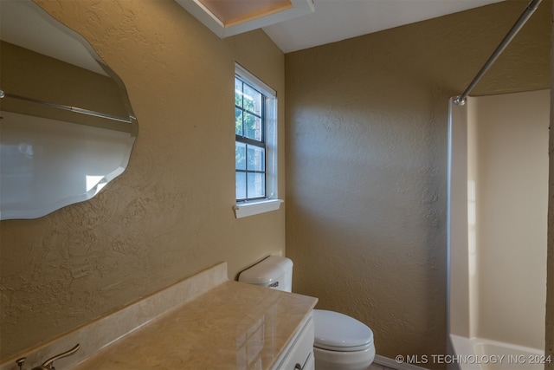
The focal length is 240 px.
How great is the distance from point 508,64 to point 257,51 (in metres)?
1.59

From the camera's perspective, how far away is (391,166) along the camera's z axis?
5.69 ft

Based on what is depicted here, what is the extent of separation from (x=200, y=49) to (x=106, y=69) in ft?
1.65

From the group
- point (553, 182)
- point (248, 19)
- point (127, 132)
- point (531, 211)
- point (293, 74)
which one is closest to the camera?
point (553, 182)

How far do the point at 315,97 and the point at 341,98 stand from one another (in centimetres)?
21

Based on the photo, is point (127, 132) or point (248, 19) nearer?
point (127, 132)

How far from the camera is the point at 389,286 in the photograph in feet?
5.73

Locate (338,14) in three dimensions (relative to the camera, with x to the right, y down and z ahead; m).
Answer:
(0.41, -1.14, 1.61)

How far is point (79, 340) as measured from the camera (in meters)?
0.71

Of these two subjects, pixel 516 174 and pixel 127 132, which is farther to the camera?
pixel 516 174

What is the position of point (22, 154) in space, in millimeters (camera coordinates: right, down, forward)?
(-625, -75, 589)

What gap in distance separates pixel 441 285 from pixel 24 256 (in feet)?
6.87

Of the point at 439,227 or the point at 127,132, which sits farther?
the point at 439,227

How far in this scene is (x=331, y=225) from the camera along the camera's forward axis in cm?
192

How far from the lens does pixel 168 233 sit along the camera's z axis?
3.30 feet

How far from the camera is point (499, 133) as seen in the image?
60.0 inches

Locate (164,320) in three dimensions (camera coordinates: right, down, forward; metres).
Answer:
(-0.43, 0.52, 0.92)

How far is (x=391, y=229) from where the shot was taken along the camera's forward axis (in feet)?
5.71

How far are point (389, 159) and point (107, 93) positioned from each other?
5.49 ft

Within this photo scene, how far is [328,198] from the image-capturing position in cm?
193

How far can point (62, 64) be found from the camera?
2.25ft

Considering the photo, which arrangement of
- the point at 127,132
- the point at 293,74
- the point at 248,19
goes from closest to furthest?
1. the point at 127,132
2. the point at 248,19
3. the point at 293,74

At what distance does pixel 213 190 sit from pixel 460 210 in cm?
155
